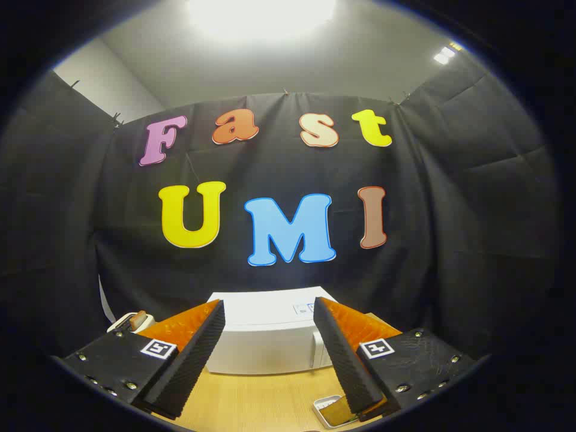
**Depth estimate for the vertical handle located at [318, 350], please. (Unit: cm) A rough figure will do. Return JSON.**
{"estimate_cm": 40}

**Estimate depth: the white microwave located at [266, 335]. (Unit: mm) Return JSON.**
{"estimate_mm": 392}

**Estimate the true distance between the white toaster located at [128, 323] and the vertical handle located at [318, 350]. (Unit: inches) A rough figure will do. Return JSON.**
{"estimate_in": 24}

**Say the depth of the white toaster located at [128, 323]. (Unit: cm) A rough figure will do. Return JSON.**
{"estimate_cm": 39}

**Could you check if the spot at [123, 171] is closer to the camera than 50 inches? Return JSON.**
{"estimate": true}

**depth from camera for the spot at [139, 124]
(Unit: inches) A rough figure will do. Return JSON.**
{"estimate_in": 31}

